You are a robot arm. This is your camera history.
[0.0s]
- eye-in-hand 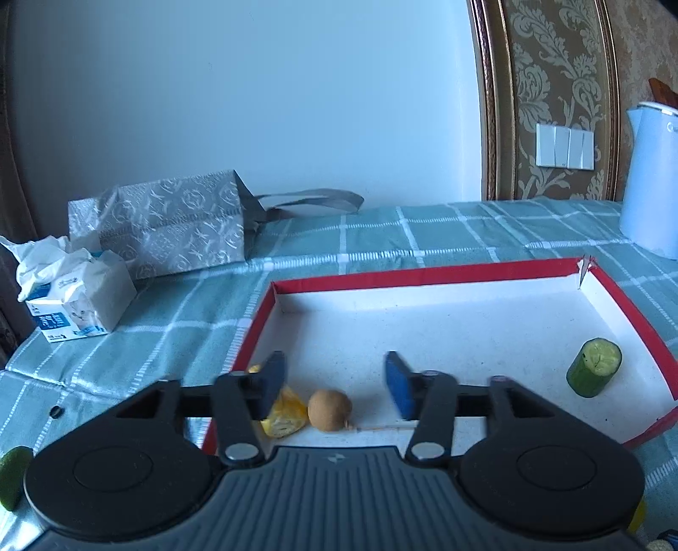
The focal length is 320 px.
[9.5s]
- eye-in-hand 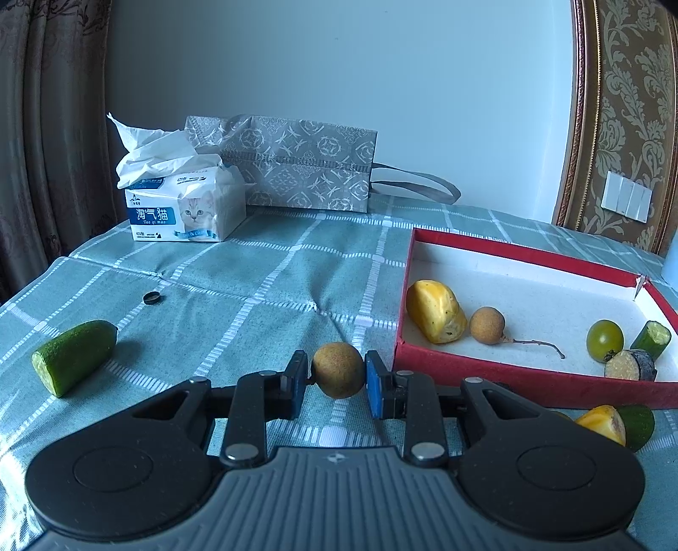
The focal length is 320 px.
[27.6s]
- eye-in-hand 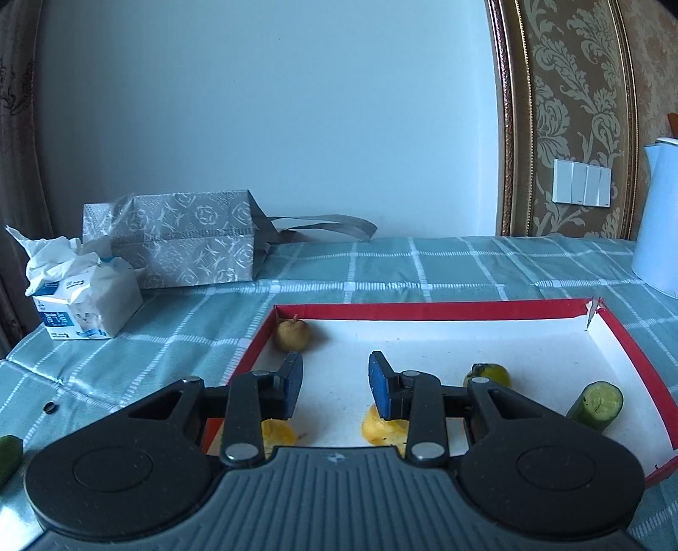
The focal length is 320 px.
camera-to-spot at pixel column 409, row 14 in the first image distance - 45 centimeters.
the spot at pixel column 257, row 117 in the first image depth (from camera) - 57 centimeters.
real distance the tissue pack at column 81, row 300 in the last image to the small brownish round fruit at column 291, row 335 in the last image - 25 centimeters.
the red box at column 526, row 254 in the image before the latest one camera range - 30 centimeters.
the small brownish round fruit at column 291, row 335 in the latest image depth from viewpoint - 26 centimeters.
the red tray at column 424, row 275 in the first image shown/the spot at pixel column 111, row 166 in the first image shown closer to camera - The red tray at column 424, row 275 in the first image shown.
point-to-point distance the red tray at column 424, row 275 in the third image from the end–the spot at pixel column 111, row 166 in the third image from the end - 77 centimeters.
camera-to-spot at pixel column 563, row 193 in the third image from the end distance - 55 centimeters.
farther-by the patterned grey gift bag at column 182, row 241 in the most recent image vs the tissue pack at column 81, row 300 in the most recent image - 12 centimeters.
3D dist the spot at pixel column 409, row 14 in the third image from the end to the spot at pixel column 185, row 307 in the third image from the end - 66 centimeters.
